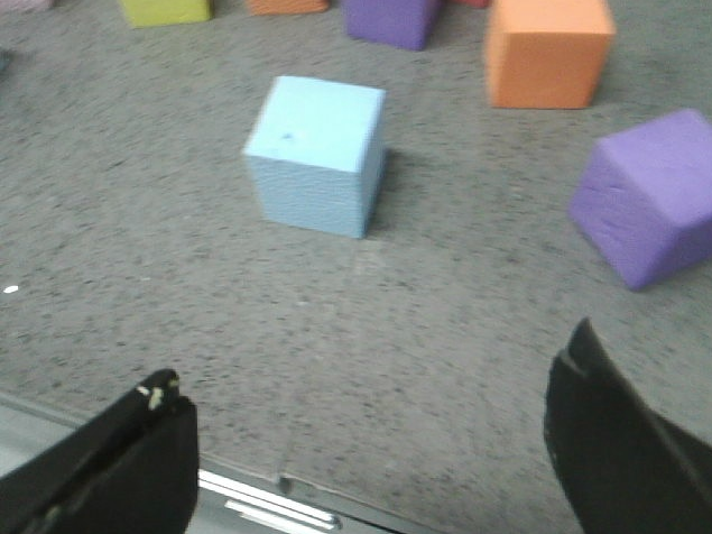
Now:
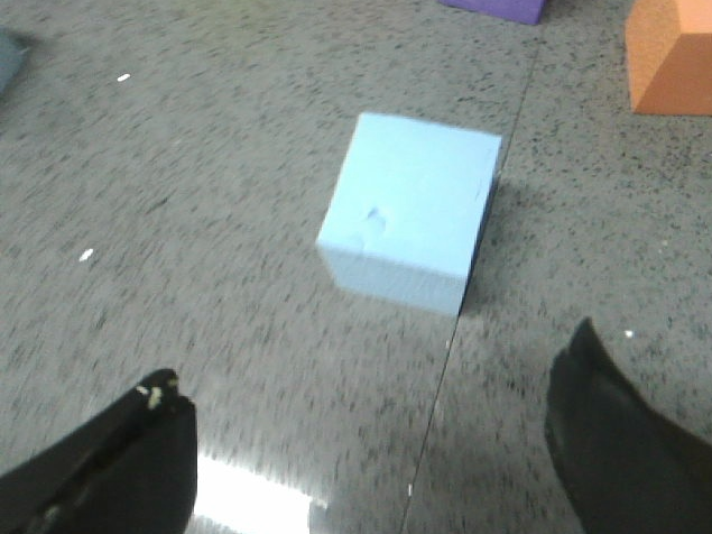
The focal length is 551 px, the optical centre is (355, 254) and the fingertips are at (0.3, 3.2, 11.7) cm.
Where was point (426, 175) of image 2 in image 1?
[328, 112]
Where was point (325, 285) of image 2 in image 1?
[255, 220]
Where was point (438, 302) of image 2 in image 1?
[344, 219]
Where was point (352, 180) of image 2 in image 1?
[272, 116]
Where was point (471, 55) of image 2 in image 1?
[372, 69]
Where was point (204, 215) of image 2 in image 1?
[155, 172]
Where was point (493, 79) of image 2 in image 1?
[389, 84]
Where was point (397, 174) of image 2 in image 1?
[306, 112]
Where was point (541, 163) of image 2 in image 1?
[425, 138]
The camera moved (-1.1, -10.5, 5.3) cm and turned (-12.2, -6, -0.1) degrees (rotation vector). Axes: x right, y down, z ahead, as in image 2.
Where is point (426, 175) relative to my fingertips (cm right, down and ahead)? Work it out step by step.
In image 1: (328, 112)
Lens distortion: small
Corrected for the turn = (328, 112) rotated by (12.2, 6, 0.1) degrees = (387, -23)
Parallax in y = -23 - 175 = -198 px
Pixels from centre = -23 - 254 = -277 px
Depth = (focal length × move down - pixels from centre × move ahead) / parallax = (551 × (-10.5) - (-277) × 5.3) / (-198) = (-5785.5 - (-1468.1)) / (-198) = -4317.4 / (-198) = 21.8 cm
Right of the camera = (x - centre x) × depth / focal length = (426 - 355) × 21.8 / 551 = 2.8 cm
Down from the camera = (y - centre y) × depth / focal length = (175 - 254) × 21.8 / 551 = -3.1 cm
From the fingertips = (right, down, depth) - fingertips = (2.8, -3.1, 21.8) - (0.3, 3.2, 11.7) = (2.5, -6.3, 10.1) cm
Between the fingers? no
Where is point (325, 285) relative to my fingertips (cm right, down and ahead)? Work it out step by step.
In image 1: (255, 220)
Lens distortion: small
Corrected for the turn = (255, 220) rotated by (12.2, 6, 0.1) degrees = (312, 100)
Parallax in y = 100 - 285 = -185 px
Pixels from centre = 100 - 254 = -154 px
Depth = (focal length × move down - pixels from centre × move ahead) / parallax = (551 × (-10.5) - (-154) × 5.3) / (-185) = (-5785.5 - (-816.2)) / (-185) = -4969.3 / (-185) = 26.9 cm
Right of the camera = (x - centre x) × depth / focal length = (325 - 355) × 26.9 / 551 = -1.5 cm
Down from the camera = (y - centre y) × depth / focal length = (285 - 254) × 26.9 / 551 = 1.5 cm
From the fingertips = (right, down, depth) - fingertips = (-1.5, 1.5, 26.9) - (0.3, 3.2, 11.7) = (-1.8, -1.7, 15.2) cm
Between the fingers? no
